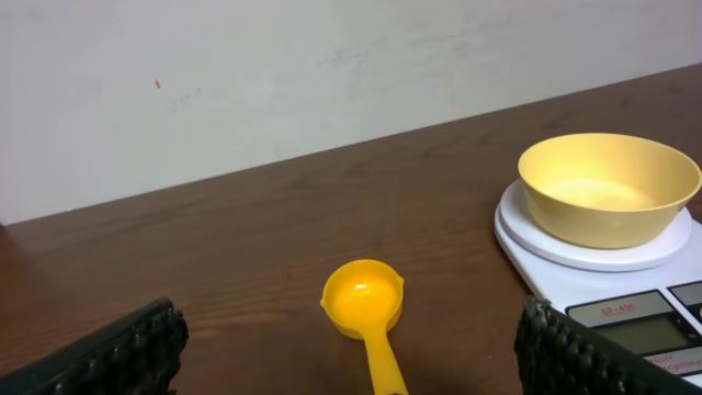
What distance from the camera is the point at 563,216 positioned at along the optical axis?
265 mm

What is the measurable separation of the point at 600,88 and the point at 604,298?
1.726ft

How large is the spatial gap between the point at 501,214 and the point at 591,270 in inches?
3.54

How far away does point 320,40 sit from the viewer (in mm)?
529

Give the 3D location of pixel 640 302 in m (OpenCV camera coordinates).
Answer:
(0.197, 0.072, 0.243)

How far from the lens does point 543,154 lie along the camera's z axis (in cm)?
32.0

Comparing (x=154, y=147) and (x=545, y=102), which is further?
(x=545, y=102)

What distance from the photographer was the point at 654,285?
0.249m

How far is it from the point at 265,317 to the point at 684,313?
0.312 metres

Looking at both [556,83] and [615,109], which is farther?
[556,83]

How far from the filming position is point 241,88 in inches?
21.50

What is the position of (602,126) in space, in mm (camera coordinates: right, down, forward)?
(354, -101, 502)

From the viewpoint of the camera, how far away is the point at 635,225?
244 millimetres

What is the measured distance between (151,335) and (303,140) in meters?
0.536

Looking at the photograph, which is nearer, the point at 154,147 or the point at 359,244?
the point at 359,244

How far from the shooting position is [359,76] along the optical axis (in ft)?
1.850

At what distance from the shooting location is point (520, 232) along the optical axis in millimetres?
307
